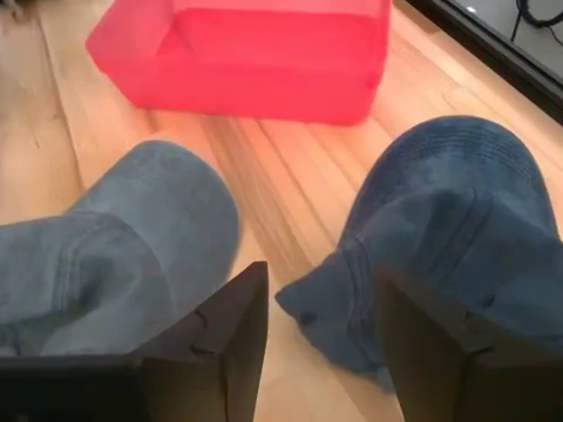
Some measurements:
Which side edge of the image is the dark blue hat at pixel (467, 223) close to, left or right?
right
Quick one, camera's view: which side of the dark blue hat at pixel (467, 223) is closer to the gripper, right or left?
left
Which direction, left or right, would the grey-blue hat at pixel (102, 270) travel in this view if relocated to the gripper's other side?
right
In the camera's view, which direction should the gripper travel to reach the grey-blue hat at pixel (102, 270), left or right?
left
